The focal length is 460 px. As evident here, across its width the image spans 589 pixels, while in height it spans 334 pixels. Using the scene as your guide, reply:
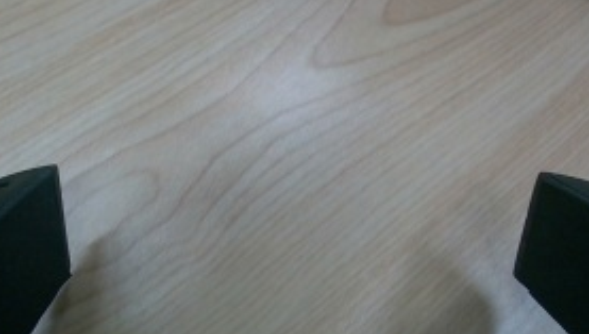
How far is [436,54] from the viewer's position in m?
0.14

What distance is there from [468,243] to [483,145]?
28mm

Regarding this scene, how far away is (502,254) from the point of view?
110mm

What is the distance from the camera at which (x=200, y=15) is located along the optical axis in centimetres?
13.1

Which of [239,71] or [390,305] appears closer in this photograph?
[390,305]

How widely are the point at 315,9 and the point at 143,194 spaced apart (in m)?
0.07

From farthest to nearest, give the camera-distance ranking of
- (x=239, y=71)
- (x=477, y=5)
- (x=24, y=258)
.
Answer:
(x=477, y=5) → (x=239, y=71) → (x=24, y=258)

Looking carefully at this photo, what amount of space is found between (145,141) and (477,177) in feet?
0.27

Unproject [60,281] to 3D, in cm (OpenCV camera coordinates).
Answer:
(-4.5, 2.2, 8.3)

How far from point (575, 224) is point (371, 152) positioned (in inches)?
1.92

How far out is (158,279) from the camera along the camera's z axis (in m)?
0.10

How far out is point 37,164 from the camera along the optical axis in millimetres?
103

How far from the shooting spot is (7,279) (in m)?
0.06

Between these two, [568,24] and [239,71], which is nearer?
[239,71]

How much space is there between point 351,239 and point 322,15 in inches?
2.69

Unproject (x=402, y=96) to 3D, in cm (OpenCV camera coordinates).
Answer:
(2.9, -1.9, 12.7)

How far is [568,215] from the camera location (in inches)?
3.15

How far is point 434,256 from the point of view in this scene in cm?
10.7

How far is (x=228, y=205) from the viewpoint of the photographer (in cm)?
10.5

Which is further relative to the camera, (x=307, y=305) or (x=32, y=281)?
(x=307, y=305)

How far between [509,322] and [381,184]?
40 millimetres

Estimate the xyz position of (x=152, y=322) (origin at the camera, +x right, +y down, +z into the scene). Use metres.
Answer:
(-0.029, 0.032, 0.091)

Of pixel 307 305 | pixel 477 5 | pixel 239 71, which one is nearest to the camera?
pixel 307 305
